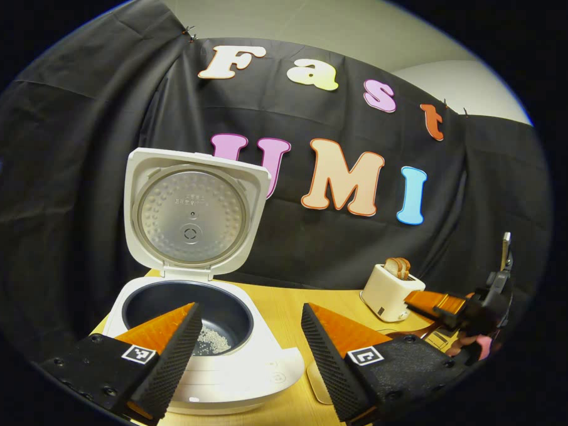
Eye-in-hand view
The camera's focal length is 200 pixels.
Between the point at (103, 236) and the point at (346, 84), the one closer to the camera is the point at (103, 236).
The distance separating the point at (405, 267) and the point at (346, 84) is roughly 85.4 centimetres.
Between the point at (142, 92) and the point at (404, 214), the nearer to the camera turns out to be the point at (142, 92).
